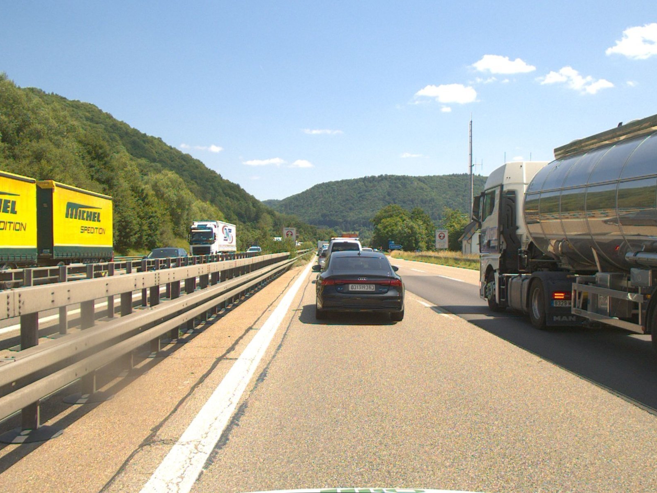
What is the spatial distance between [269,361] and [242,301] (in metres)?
9.80

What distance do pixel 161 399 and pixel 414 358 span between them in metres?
3.93

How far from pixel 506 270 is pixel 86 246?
2138cm

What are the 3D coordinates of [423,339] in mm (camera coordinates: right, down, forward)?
(1614, 1496, 11251)

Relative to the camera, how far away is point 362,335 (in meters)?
11.5

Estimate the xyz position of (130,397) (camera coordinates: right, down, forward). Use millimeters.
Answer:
(-1986, 1446, 6679)

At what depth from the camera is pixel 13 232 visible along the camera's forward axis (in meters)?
23.4

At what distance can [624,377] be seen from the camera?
8002mm

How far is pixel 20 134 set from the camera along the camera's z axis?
64.4 meters

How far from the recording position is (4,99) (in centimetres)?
6248

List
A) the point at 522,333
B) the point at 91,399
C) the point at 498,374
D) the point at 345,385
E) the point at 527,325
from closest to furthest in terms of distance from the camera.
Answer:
the point at 91,399
the point at 345,385
the point at 498,374
the point at 522,333
the point at 527,325

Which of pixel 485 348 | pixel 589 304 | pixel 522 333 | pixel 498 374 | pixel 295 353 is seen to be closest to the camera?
pixel 498 374

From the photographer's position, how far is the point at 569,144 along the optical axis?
13520 millimetres

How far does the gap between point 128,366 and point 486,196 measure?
11.4 meters

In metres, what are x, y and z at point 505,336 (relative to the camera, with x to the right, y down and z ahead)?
(3.13, 1.51, 11.72)

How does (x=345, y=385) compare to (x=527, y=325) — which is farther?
(x=527, y=325)

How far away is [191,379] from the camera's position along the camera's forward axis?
756 centimetres

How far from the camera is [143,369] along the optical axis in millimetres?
8127

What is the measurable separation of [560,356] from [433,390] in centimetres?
330

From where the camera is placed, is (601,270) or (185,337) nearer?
(185,337)

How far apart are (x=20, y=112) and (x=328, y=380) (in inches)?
2516

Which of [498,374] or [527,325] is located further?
[527,325]

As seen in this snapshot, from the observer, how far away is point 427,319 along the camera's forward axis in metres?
14.4
